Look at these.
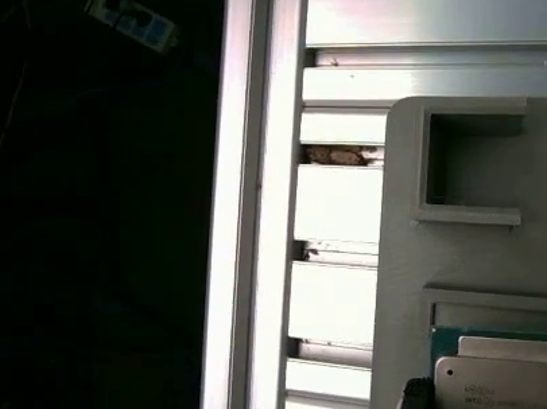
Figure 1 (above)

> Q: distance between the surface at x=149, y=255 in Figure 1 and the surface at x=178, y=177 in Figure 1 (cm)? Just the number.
17.6
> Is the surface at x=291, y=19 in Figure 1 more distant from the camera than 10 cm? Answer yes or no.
yes
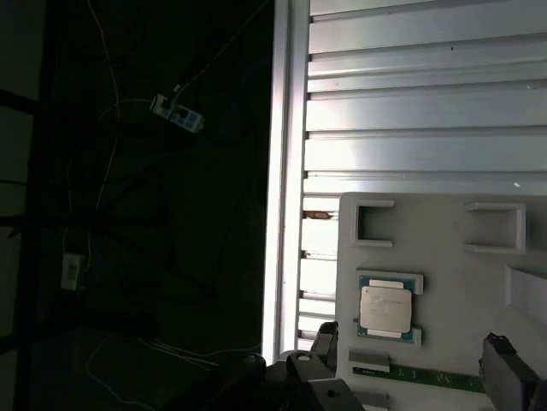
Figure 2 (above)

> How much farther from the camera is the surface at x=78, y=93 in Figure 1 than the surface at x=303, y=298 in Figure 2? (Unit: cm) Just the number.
90.2
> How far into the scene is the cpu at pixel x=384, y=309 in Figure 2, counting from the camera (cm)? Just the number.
29.3
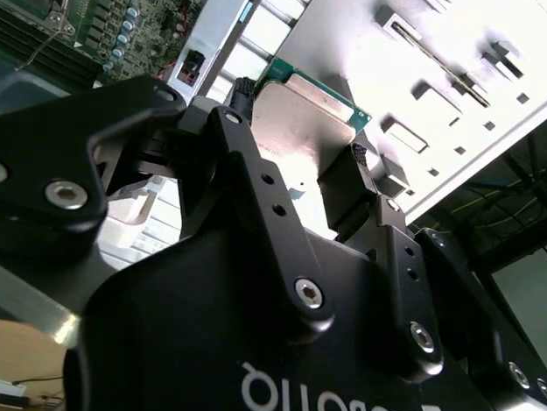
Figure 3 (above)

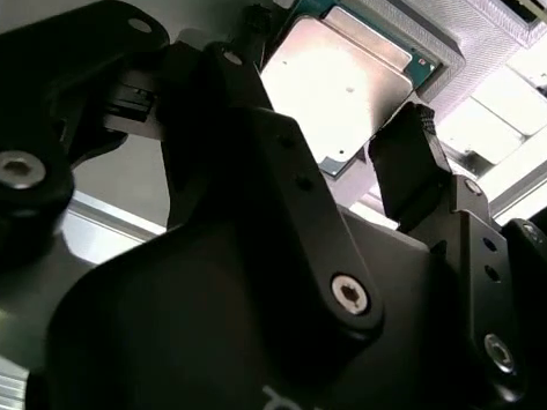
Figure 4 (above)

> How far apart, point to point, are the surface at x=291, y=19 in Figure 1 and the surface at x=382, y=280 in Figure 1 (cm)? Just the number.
11.1
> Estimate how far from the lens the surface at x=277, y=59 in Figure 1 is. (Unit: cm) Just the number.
22.0
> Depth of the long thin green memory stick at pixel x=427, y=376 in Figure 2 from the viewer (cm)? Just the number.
28.2
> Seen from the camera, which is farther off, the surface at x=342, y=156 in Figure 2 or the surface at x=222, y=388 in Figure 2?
surface at x=342, y=156 in Figure 2
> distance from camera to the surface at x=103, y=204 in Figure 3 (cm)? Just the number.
6.5
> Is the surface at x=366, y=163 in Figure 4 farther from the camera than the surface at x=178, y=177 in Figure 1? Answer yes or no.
no
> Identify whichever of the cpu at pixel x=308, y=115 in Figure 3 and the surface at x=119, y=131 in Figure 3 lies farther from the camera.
cpu at pixel x=308, y=115 in Figure 3
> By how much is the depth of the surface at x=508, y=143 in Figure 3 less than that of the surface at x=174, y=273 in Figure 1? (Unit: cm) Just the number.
71.9
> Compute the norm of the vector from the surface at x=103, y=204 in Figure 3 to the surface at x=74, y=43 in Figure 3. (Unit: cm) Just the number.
33.7
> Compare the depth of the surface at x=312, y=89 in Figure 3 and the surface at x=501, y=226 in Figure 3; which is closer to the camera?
surface at x=312, y=89 in Figure 3
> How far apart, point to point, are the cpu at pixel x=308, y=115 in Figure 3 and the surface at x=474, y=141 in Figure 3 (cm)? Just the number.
35.1
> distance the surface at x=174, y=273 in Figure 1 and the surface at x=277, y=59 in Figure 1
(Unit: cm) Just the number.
95.9
